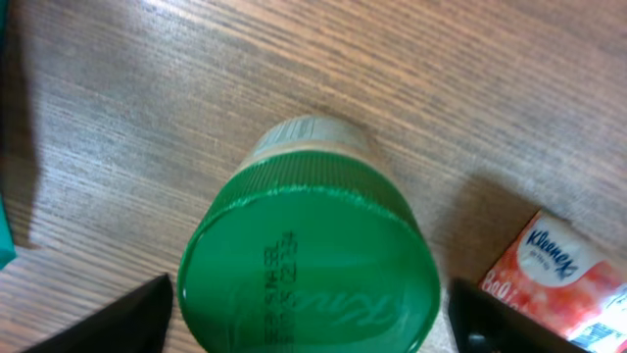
On the wrist cam picture, the green-capped bottle is away from where the fingers aim, vertically, by 2cm up.
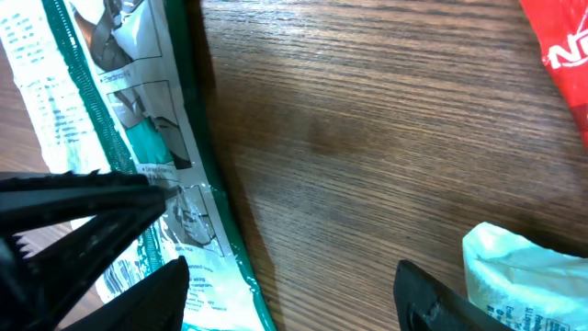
On the wrist cam picture, the red pack seen at x=560, y=51 is away from where the fingers aim, vertically, by 7cm up.
